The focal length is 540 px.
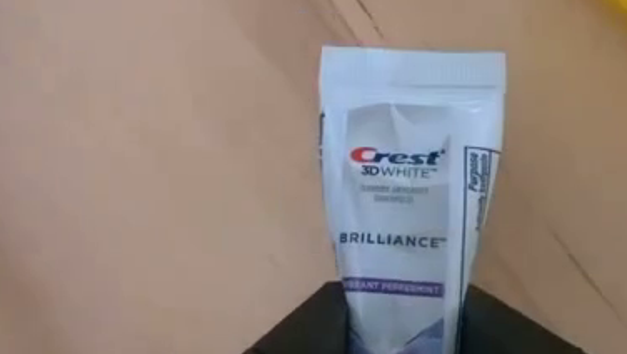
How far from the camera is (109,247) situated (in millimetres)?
170

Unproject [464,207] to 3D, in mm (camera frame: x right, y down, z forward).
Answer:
(25, 5, 88)

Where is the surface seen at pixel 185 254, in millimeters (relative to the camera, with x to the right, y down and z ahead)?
(-37, 23, 162)

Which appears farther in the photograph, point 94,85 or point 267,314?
point 94,85

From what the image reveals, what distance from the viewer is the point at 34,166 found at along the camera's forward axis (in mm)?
181

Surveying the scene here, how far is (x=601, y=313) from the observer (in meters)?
0.128

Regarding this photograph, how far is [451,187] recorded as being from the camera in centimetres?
8.8

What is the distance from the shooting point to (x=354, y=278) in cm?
8.8

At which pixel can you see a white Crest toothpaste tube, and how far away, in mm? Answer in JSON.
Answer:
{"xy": [411, 266], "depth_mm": 87}

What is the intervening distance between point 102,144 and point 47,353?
0.068 metres

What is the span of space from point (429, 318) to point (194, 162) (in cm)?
9.8

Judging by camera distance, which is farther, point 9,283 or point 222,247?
point 9,283

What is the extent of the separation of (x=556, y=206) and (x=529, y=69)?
0.036 metres

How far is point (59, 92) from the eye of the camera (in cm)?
18.0

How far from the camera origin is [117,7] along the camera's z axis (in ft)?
0.578

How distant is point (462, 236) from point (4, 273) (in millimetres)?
157

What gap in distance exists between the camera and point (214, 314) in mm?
158

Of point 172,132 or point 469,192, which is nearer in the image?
point 469,192
